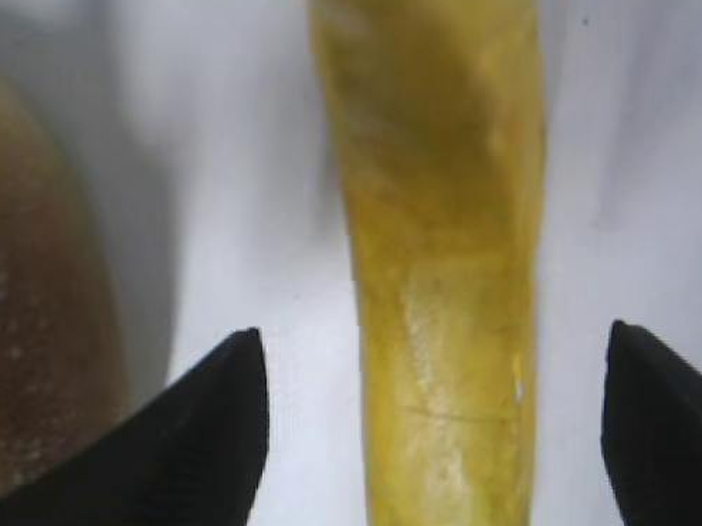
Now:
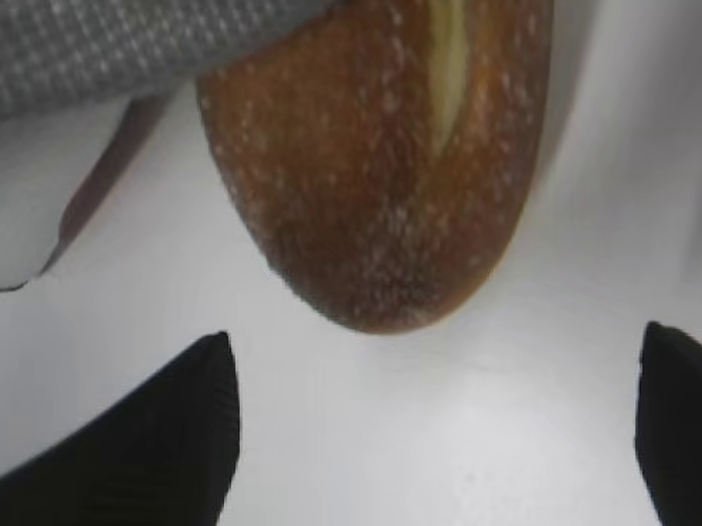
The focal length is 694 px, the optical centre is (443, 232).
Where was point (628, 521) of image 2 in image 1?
out of view
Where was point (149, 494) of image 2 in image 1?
on the gripper
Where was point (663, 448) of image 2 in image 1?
on the gripper
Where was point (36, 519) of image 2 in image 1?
on the gripper
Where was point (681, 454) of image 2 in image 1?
on the gripper
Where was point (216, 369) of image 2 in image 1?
on the gripper
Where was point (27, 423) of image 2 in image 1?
out of view
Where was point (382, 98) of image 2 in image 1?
out of view
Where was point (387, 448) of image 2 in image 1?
out of view
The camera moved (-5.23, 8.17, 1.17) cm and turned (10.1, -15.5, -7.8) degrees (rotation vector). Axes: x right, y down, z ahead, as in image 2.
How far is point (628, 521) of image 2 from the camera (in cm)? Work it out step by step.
In image 1: out of view, so can't triangulate
Depth by eye ≈ 16.7 cm
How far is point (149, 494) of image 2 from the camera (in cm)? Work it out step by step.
In image 1: it moves with the camera, so can't triangulate
Depth by eye ≈ 8.7 cm
